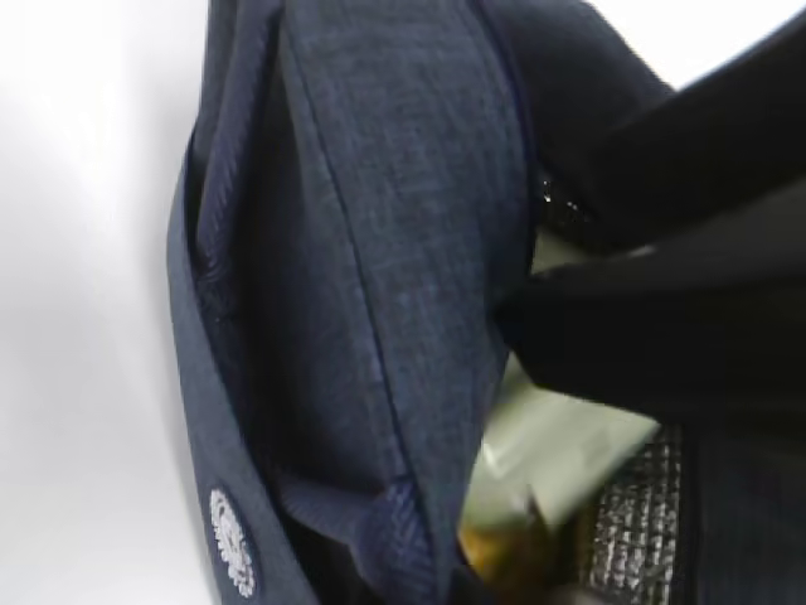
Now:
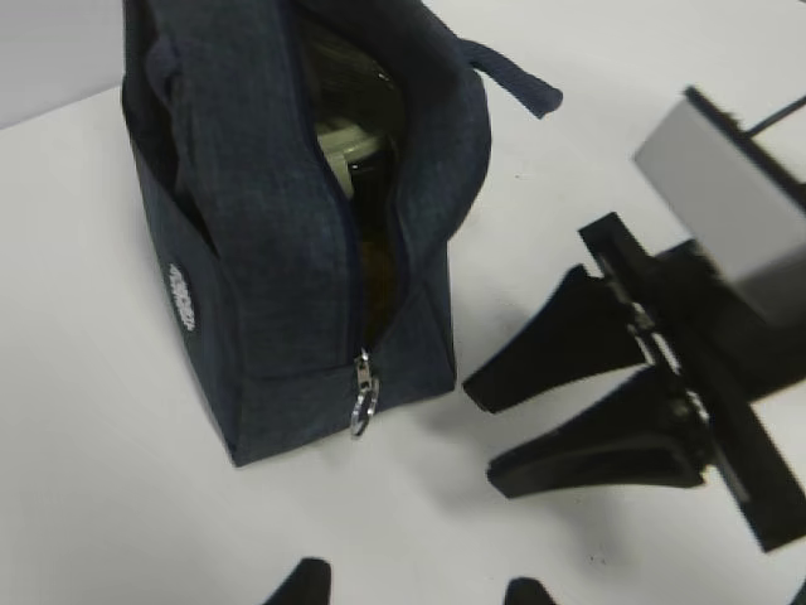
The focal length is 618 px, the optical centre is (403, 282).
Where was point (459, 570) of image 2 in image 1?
out of view
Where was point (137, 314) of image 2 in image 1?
[138, 416]
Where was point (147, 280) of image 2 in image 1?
[158, 360]
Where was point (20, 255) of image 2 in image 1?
out of view
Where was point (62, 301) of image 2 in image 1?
[37, 371]
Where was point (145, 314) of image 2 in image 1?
[148, 418]
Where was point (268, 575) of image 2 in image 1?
out of view
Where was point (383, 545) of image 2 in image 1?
out of view
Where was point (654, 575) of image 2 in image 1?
out of view
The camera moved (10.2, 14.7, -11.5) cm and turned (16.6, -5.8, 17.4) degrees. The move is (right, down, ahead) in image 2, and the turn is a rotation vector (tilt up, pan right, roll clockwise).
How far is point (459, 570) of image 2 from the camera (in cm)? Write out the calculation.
Same point in image 1: out of view, so can't triangulate
Depth ≈ 28.6 cm
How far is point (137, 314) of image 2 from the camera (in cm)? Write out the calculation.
Same point in image 1: (138, 416)
Lens distortion: small
With the camera's turn undone = (138, 416) rotated by (-16.6, 5.8, -17.4) degrees = (264, 686)
Parallax in y = 686 - 314 = 372 px
Pixels from centre = 686 - 282 = 404 px
Depth = (focal length × move down - pixels from centre × move ahead) / parallax = (618 × 14.7 - 404 × (-11.5)) / 372 = (9084.6 - (-4646)) / 372 = 13730.6 / 372 = 36.9 cm
